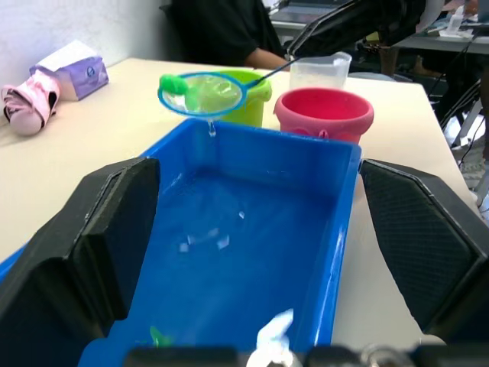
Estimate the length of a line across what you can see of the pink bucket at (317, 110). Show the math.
Real size ≈ 9.8 cm
Opposite edges: (276, 104), (372, 120)
Apparent size = √((372 - 276)² + (120 - 104)²) = 97 px
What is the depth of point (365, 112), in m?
0.311
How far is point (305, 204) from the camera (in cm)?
31.8
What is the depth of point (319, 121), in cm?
29.8
